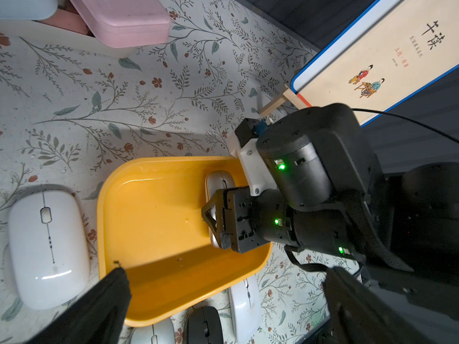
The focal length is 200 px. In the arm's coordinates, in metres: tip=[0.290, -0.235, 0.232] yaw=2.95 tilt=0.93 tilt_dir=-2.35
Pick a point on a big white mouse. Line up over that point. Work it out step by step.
Big white mouse: pixel (218, 180)
Where the gripper would land: (126, 240)
Error right in the image: about 0.123 m
Error up in the image: about 0.082 m
Image right, in the arm's axes = (cos(yaw), sin(yaw)) = (cos(2.95), sin(2.95)) = (-0.982, 0.190)
Image up, in the arm's axes = (-sin(yaw), cos(yaw)) = (-0.190, -0.982)
Move = error right * image right + error up * image up = 0.123 * (-0.982, 0.190) + 0.082 * (-0.190, -0.982) = (-0.136, -0.057) m
Target = tip + move = (0.290, -0.235) + (-0.136, -0.057) = (0.154, -0.292) m
Length of the move = sqrt((-0.136)^2 + (-0.057)^2) = 0.147 m
Lined up already (within 0.02 m)? 0.147 >= 0.02, so no
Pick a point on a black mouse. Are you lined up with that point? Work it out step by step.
Black mouse: pixel (204, 324)
Where the gripper would land: (126, 240)
Error right in the image: about 0.112 m
Error up in the image: about -0.111 m
Image right, in the arm's axes = (cos(yaw), sin(yaw)) = (cos(2.95), sin(2.95)) = (-0.982, 0.190)
Image up, in the arm's axes = (-sin(yaw), cos(yaw)) = (-0.190, -0.982)
Move = error right * image right + error up * image up = 0.112 * (-0.982, 0.190) + (-0.111) * (-0.190, -0.982) = (-0.089, 0.130) m
Target = tip + move = (0.290, -0.235) + (-0.089, 0.130) = (0.201, -0.105) m
Length of the move = sqrt((-0.089)^2 + 0.130^2) = 0.158 m
Lined up (within 0.02 m)? 0.158 >= 0.02, so no
